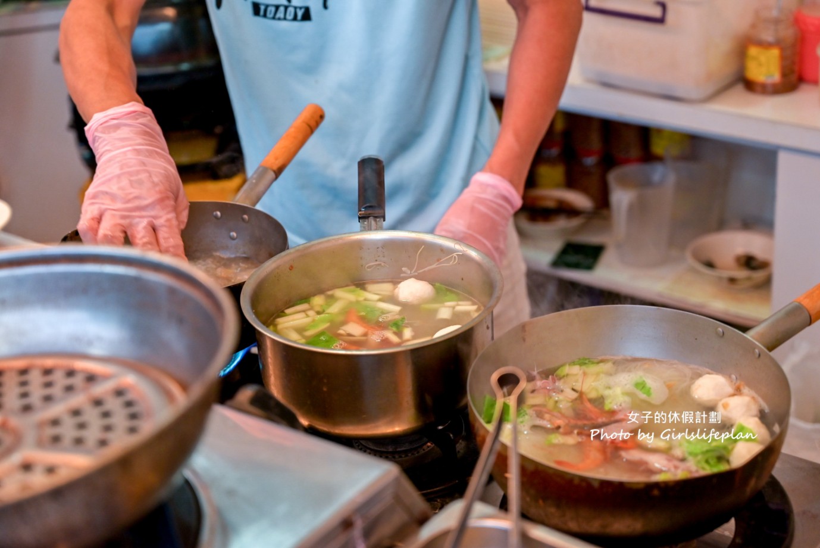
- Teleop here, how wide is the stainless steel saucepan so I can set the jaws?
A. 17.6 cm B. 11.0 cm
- A
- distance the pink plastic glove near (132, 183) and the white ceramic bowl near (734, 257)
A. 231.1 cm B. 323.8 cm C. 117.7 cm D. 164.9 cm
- C
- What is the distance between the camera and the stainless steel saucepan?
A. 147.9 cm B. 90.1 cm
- B
